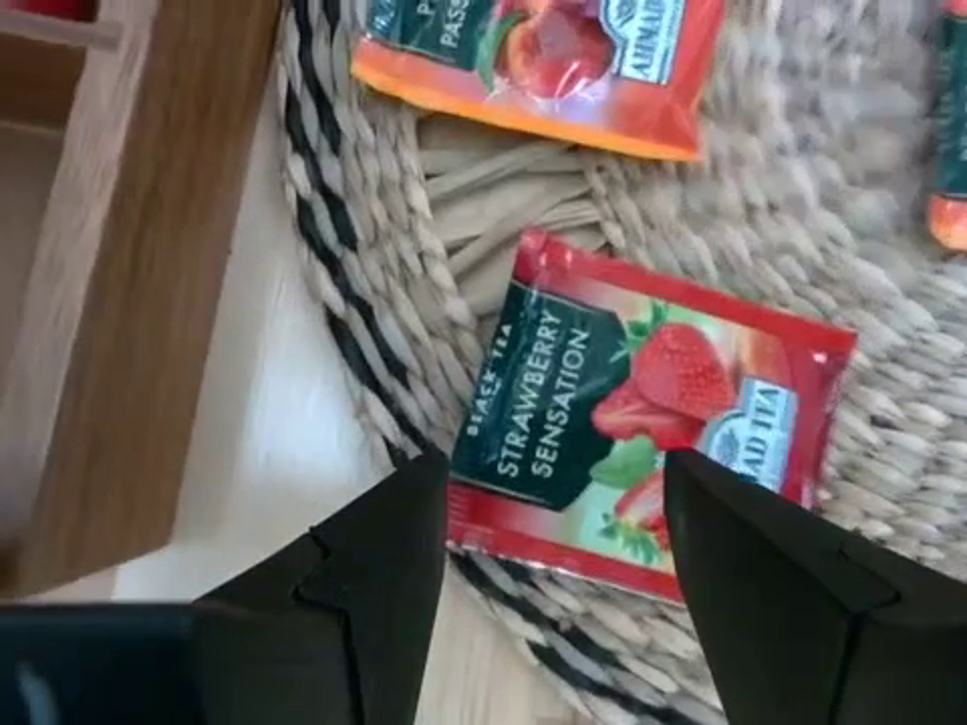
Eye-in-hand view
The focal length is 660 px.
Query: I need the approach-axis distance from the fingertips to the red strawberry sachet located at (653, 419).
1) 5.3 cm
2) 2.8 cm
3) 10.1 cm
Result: 2
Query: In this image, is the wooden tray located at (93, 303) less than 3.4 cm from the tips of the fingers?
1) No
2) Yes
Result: 1
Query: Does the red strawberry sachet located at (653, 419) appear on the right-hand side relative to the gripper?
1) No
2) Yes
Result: 2
